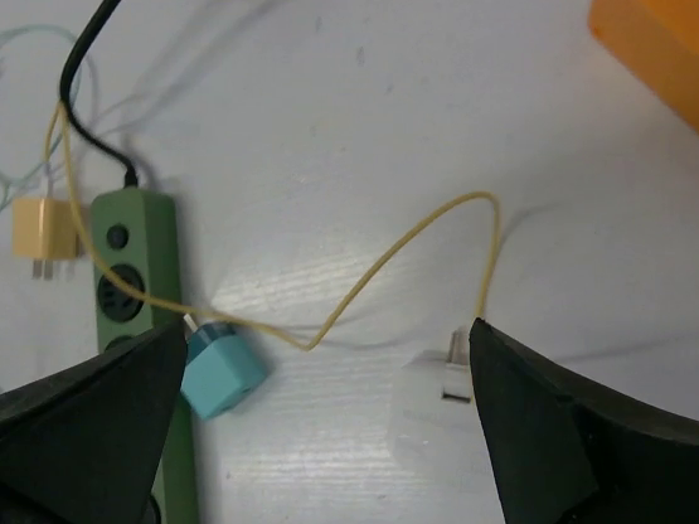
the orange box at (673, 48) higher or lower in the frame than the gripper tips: Higher
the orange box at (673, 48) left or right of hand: Right
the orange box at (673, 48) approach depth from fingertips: 12 centimeters
